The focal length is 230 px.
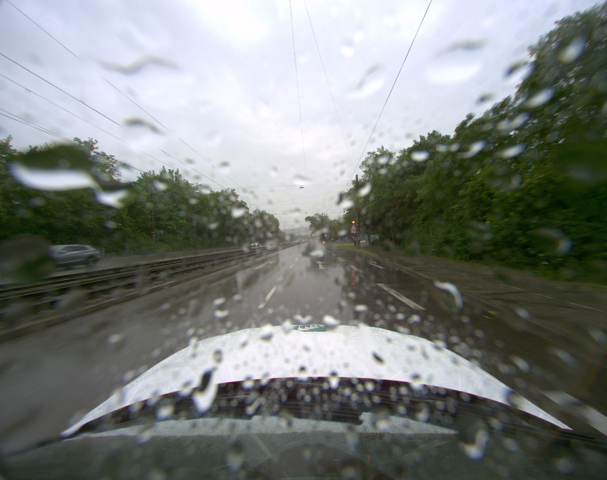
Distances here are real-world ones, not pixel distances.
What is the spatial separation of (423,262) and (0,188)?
108 ft

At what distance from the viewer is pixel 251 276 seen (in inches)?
395

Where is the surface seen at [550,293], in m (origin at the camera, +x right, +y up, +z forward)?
(6.16, -1.37, 5.76)

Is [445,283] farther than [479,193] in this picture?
No

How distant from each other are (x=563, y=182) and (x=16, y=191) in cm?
3514

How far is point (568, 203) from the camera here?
7.04 m

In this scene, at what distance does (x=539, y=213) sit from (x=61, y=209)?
34.6 metres

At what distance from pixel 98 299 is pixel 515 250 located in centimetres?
1437

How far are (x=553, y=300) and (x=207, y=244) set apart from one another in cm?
5859

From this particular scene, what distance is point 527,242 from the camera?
8307 mm

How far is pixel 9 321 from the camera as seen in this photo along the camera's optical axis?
4.30 metres

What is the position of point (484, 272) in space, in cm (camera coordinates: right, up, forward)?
(726, -137, 932)

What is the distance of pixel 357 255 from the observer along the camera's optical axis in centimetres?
3617

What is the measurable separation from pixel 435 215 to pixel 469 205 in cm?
866

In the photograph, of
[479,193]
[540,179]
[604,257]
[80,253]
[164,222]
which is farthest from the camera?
[164,222]

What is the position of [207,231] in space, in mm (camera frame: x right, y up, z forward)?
(-24010, 1608, 54155)

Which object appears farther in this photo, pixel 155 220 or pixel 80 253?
pixel 155 220

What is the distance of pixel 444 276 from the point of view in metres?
8.85

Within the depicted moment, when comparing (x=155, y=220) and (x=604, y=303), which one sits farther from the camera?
(x=155, y=220)

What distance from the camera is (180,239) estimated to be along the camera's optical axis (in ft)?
146

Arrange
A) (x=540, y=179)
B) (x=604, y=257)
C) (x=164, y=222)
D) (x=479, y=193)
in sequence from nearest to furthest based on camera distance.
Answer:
(x=604, y=257)
(x=540, y=179)
(x=479, y=193)
(x=164, y=222)

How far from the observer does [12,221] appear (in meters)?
19.2

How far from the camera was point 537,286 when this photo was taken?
6.50m
